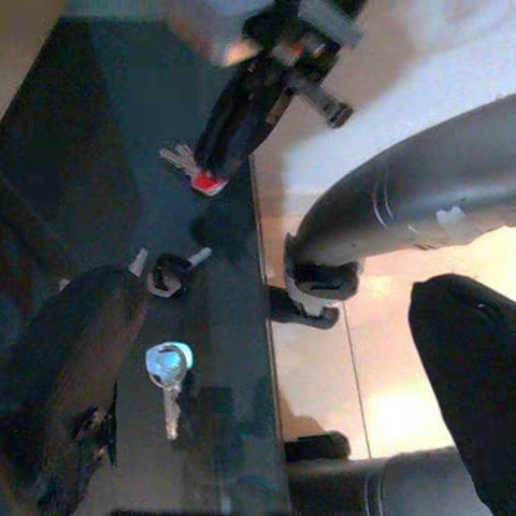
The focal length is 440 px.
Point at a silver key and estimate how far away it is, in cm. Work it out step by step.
Pixel: (169, 377)
Endpoints: (169, 342), (169, 439)
Size in the image = 439 - 342 = 97 px
Real size ~ 5.6 cm
Distance from the camera = focal length * real size / size in the image = 440 * 5.6 / 97 = 25.4 cm
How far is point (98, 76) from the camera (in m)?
0.33
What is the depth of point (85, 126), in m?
0.31
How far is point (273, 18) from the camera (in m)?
0.17
